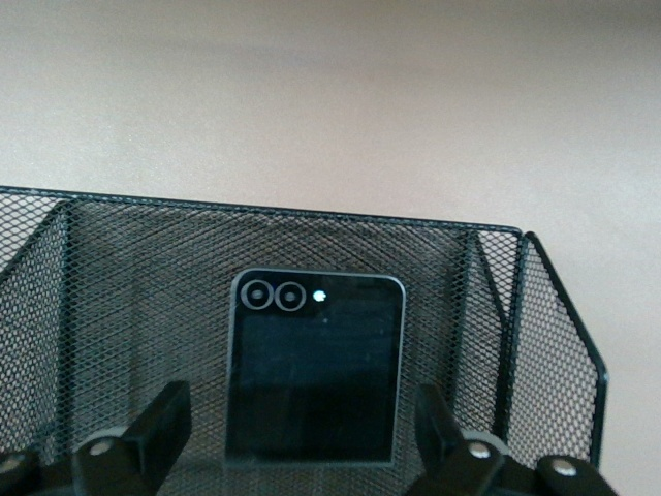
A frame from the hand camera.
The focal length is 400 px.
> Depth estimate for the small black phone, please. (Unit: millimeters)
~166 mm
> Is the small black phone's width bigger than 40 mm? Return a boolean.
True
